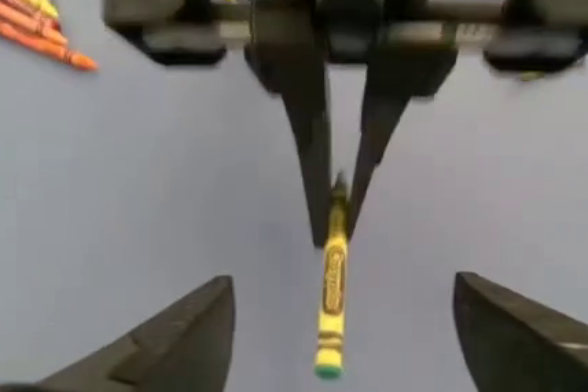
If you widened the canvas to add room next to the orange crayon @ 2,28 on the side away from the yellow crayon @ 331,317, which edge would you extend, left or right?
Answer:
left
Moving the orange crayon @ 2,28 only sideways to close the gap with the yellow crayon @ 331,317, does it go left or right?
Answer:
right
